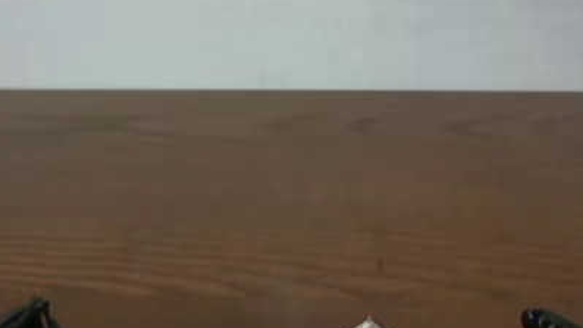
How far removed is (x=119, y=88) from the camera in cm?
63.1

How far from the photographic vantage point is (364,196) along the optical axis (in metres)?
0.419

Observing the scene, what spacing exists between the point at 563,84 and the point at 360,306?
1.530ft

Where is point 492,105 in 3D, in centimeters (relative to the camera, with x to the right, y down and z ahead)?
(24.4, -7.1, 57.5)

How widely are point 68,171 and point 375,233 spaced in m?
0.297

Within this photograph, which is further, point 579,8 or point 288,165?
point 579,8

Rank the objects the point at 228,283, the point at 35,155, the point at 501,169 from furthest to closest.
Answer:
the point at 35,155 > the point at 501,169 > the point at 228,283

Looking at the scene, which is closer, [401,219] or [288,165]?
[401,219]

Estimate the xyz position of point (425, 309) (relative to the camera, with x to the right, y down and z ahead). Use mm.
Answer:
(87, 95, 309)

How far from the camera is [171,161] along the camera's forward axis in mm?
473

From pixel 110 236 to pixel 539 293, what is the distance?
31.7 centimetres

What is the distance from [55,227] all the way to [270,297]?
194 mm

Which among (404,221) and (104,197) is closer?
(404,221)

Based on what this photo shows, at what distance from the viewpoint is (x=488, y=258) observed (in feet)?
1.145

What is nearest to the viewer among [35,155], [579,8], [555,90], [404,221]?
[404,221]

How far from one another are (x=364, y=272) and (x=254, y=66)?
350 mm

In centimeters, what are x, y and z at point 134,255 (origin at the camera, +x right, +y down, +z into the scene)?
(-11.7, 6.8, 35.8)

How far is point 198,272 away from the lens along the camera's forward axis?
1.120 ft

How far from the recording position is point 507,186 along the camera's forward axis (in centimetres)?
42.7

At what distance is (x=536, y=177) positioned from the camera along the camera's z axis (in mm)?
441

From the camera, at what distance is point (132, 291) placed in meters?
0.326

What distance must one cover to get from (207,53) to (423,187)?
0.325 meters

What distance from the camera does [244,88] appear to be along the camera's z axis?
24.60 inches
